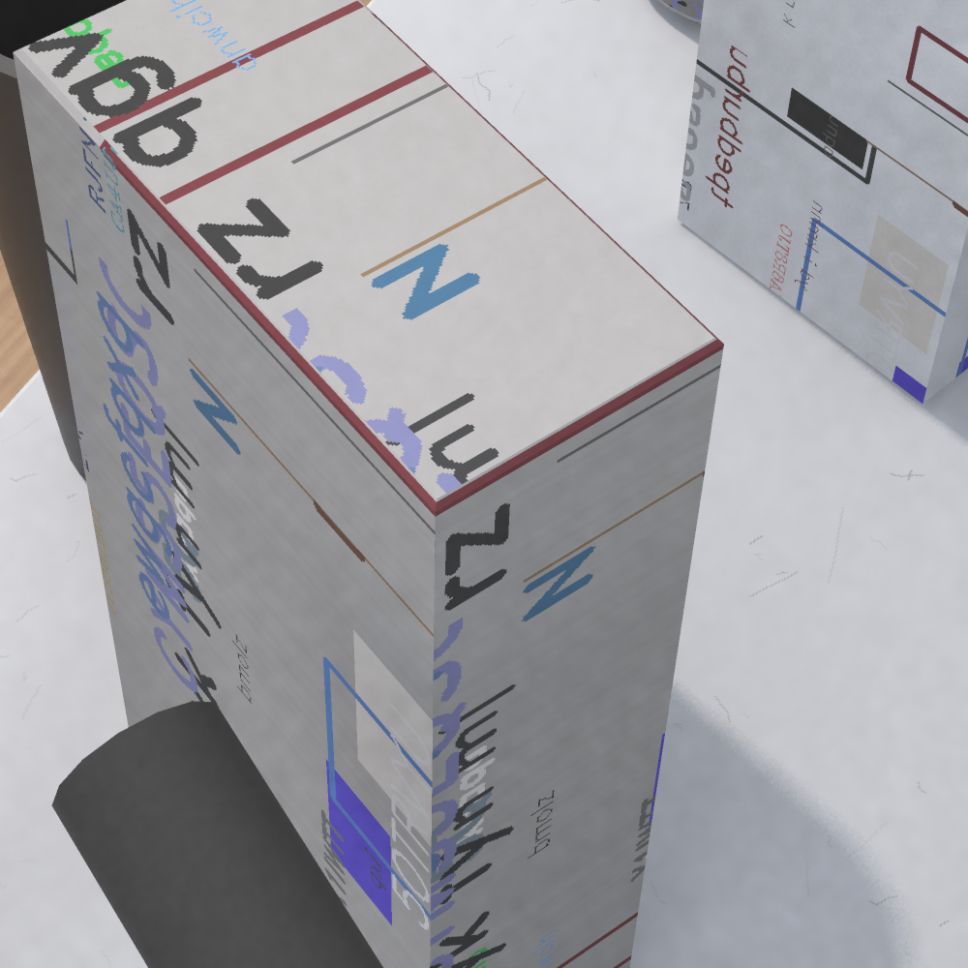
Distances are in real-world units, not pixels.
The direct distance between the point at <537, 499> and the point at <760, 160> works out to 21.1 cm.
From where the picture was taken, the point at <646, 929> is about 39.6 cm away.
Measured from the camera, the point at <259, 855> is 26.5 cm away.
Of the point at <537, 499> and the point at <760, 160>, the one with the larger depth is the point at <760, 160>.
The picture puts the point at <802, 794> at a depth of 41.2 cm.
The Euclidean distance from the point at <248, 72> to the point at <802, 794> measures 17.7 cm.
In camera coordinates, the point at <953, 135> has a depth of 41.5 cm.
